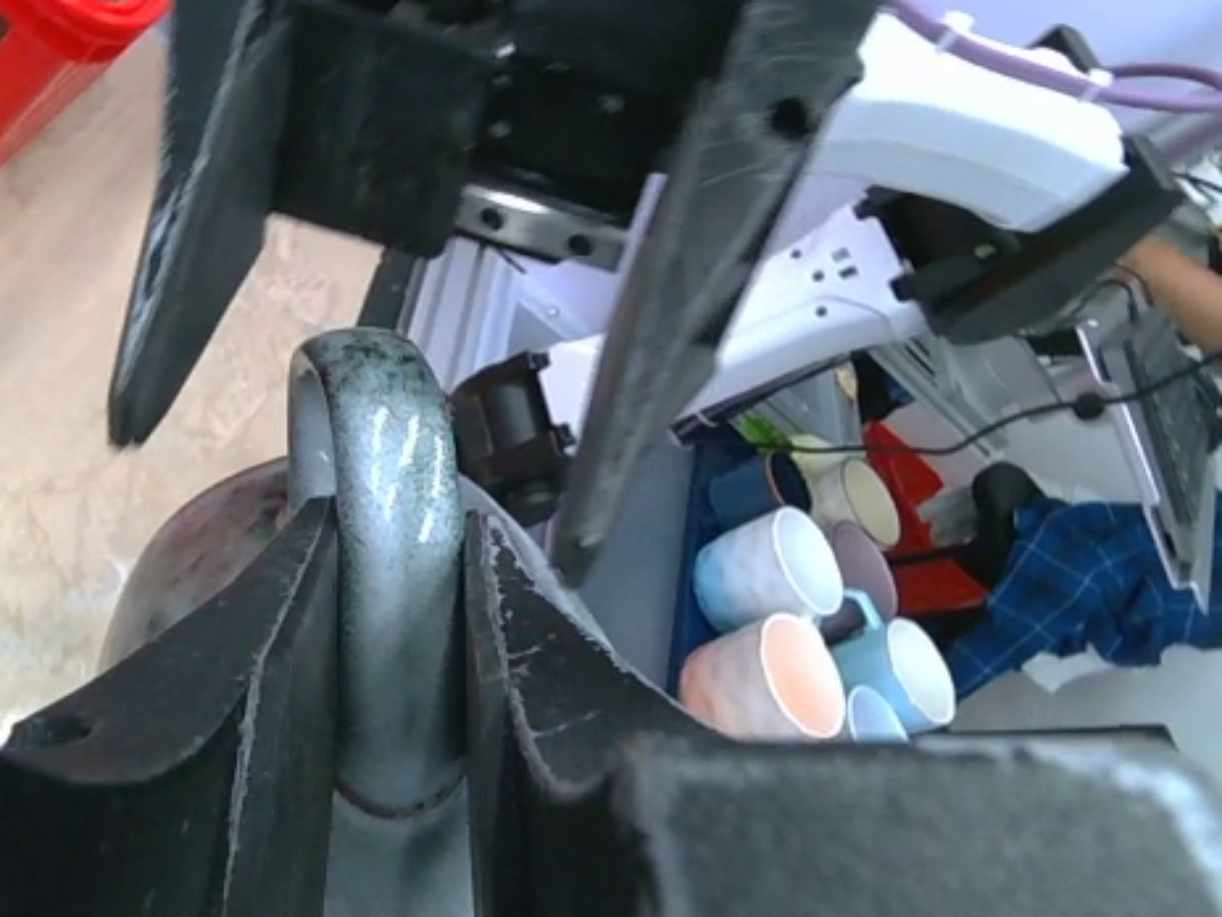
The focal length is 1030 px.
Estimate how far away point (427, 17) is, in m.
0.198
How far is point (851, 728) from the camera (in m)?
0.725
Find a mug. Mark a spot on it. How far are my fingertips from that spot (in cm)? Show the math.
Where the fingertips would meet: at (405, 518), depth ≈ 14.8 cm
Mug: at (757, 683), depth ≈ 70.7 cm
Forward = object depth − fingertip depth = 70.7 − 14.8 = 55.9 cm
Right of the fingertips ≈ 21.2 cm
Down from the fingertips ≈ 20.7 cm
Straight-line distance = √(forward² + right² + down²) = √(55.9² + 21.2² + 20.7²) = 63.3 cm
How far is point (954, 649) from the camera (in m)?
2.014
